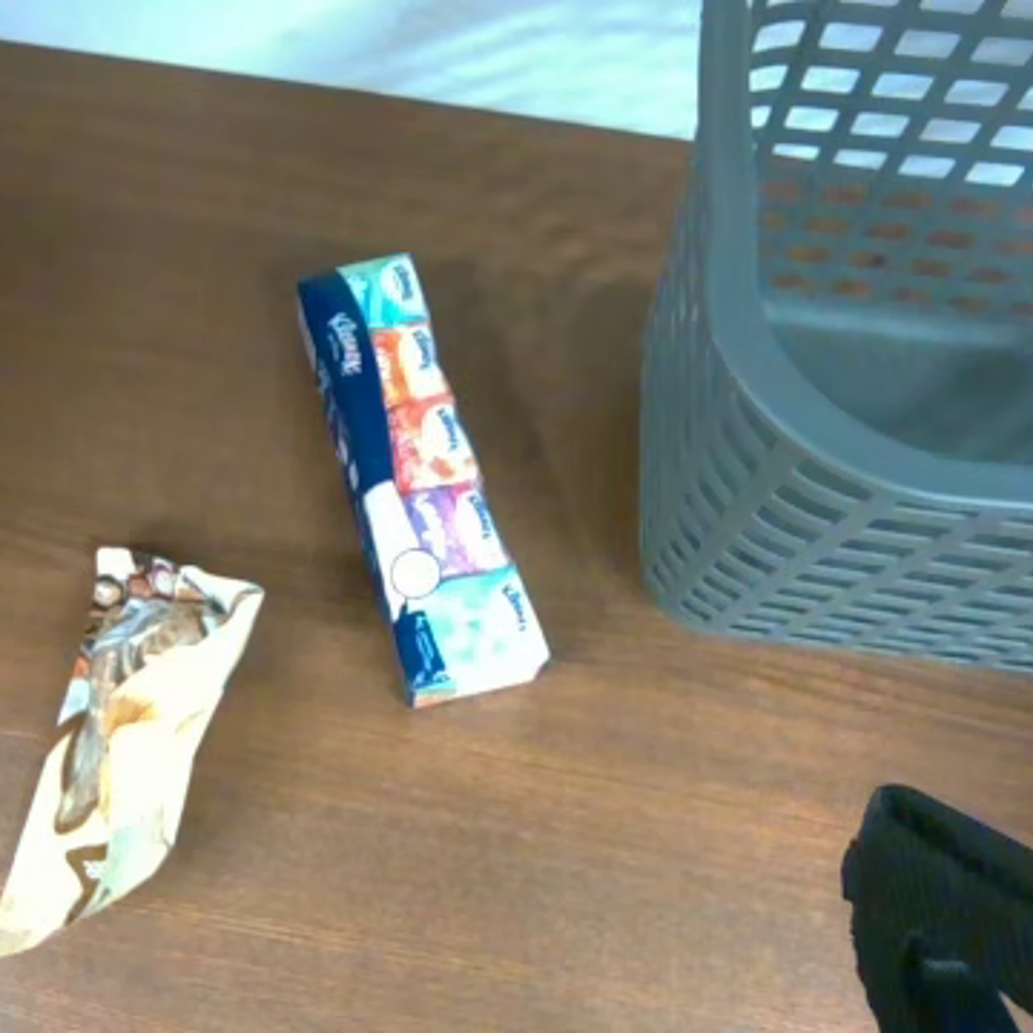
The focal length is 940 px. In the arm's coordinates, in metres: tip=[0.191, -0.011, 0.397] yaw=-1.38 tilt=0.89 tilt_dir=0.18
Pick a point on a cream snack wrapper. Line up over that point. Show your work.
Cream snack wrapper: at (167, 615)
Spot straight below the gripper: (365, 930)
Gap right in the picture ~ -0.105 m
Gap up in the picture ~ 0.148 m
Picture right, in the arm's axes = (cos(yaw), sin(yaw)) = (cos(-1.38), sin(-1.38)) = (0.190, -0.982)
Picture up, in the arm's axes = (-sin(yaw), cos(yaw)) = (0.982, 0.190)
Move = gap right * picture right + gap up * picture up = -0.105 * (0.190, -0.982) + 0.148 * (0.982, 0.190) = (0.125, 0.131) m
Target = tip + move = (0.191, -0.011) + (0.125, 0.131) = (0.316, 0.120) m
Length of the move = sqrt(0.125**2 + 0.131**2) = 0.181 m
Already lined up (within 0.02 m)? 0.181 >= 0.02, so no
